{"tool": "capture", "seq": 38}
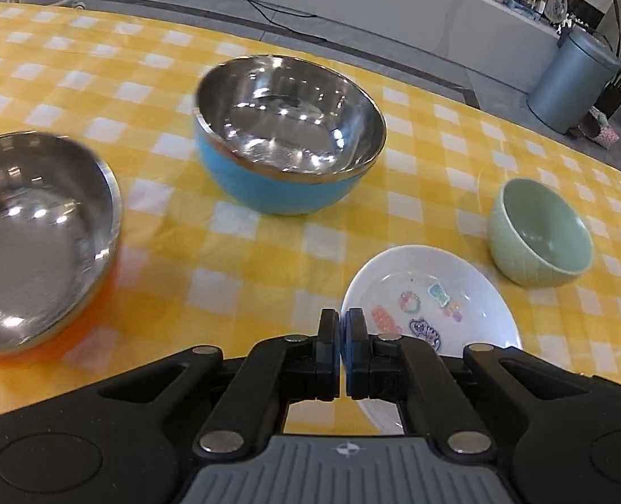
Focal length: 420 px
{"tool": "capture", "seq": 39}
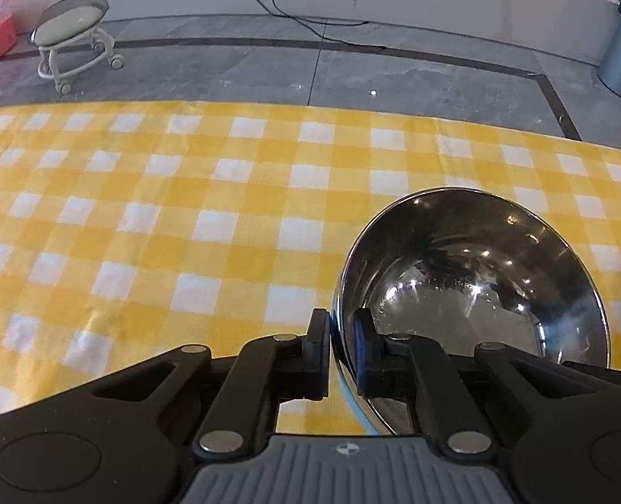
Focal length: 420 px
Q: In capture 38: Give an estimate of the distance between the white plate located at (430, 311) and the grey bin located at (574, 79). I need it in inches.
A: Around 59.6 inches.
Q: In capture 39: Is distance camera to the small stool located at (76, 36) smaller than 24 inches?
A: No.
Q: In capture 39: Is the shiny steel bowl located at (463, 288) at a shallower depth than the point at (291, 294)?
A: Yes.
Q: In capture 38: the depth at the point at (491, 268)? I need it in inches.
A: 12.1 inches, roughly.
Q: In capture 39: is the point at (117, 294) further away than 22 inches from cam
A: No.
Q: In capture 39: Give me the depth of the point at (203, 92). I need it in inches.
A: Depth: 40.4 inches.
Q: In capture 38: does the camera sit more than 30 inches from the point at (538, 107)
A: Yes.
